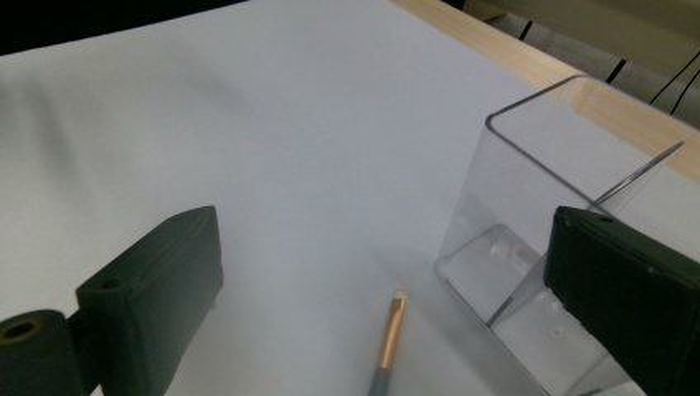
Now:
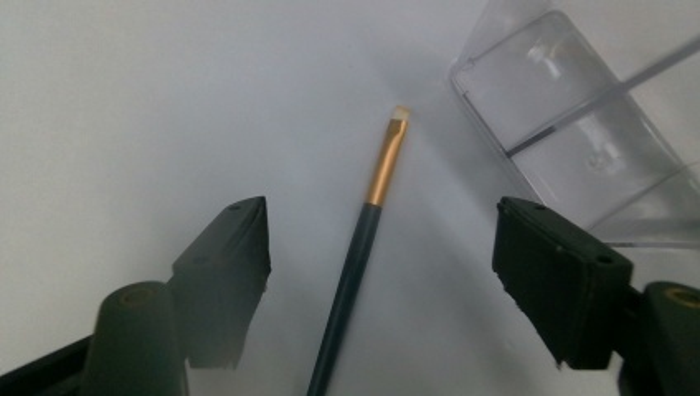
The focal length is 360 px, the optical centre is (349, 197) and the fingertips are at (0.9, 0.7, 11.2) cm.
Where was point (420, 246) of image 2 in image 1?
out of view
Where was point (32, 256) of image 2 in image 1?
out of view
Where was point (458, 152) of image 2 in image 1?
[448, 325]
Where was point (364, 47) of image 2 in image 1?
[369, 246]
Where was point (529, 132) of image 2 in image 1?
[500, 307]
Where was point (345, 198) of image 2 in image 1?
[360, 364]
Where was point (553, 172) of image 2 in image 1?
[527, 339]
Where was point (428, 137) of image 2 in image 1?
[423, 313]
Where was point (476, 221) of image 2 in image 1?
[472, 386]
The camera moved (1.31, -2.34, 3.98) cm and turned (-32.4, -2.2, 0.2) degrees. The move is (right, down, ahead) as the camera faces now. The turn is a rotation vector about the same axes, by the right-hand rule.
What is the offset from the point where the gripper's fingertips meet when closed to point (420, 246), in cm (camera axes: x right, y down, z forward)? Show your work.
Same point in image 1: out of view, so can't triangulate
Depth ≈ 13.8 cm
Right of the camera = (x − centre x) × depth / focal length = (420 − 349) × 13.8 / 360 = 2.7 cm
Down from the camera = (y − centre y) × depth / focal length = (246 − 197) × 13.8 / 360 = 1.9 cm
From the fingertips = (right, down, depth) − fingertips = (2.7, 1.9, 13.8) − (0.9, 0.7, 11.2) = (1.8, 1.2, 2.6) cm
Would the fingertips close on that exact spot? no
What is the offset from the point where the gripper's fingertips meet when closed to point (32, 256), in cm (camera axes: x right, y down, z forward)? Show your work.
Same point in image 1: out of view, so can't triangulate
Depth ≈ 14.0 cm
Right of the camera ≈ -12.5 cm
Down from the camera ≈ 2.3 cm
From the fingertips = (right, down, depth) − fingertips = (-12.5, 2.3, 14.0) − (0.9, 0.7, 11.2) = (-13.4, 1.6, 2.8) cm
Would the fingertips close on that exact spot? no
